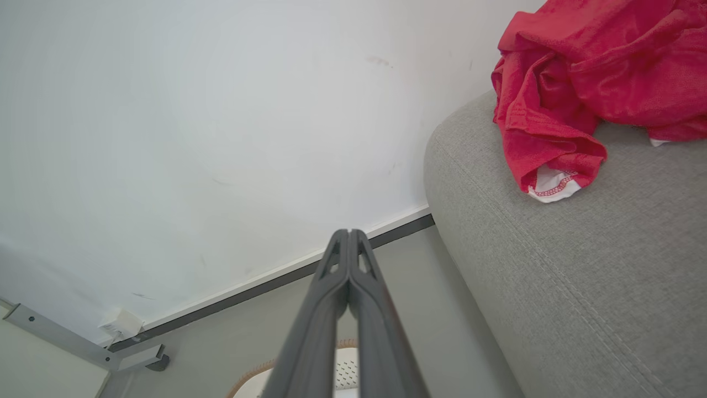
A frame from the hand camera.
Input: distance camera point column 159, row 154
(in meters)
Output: It's about 0.562 m away.
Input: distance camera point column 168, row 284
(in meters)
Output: It's about 0.789 m away.
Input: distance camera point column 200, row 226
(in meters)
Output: It's about 0.678 m away.
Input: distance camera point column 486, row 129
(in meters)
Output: It's about 0.331 m away.
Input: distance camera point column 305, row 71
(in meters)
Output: It's about 0.496 m away.
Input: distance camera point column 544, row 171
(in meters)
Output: It's about 0.235 m away.
